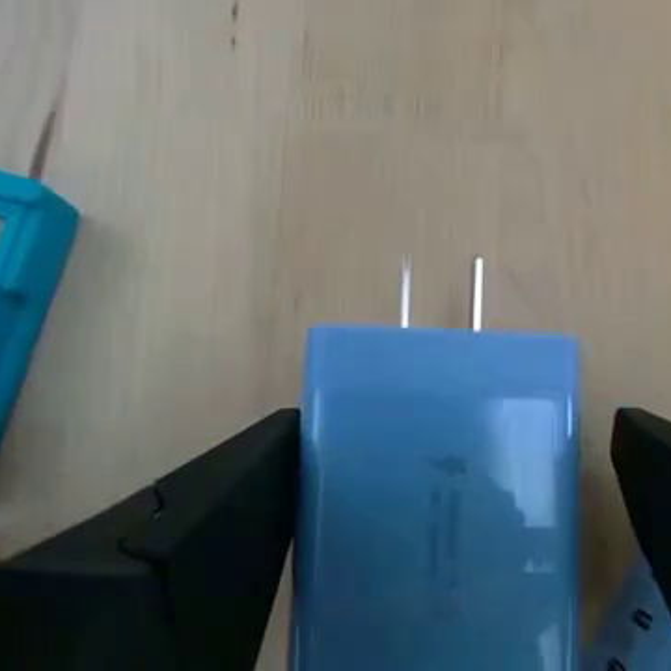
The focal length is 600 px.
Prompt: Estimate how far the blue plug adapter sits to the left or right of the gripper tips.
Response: left 0.6 centimetres

